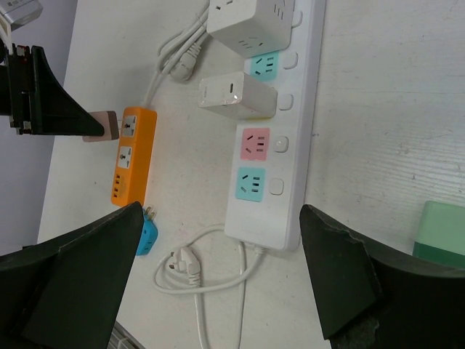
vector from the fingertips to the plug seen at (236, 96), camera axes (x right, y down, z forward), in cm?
(1.0, -8.8, 9.7)
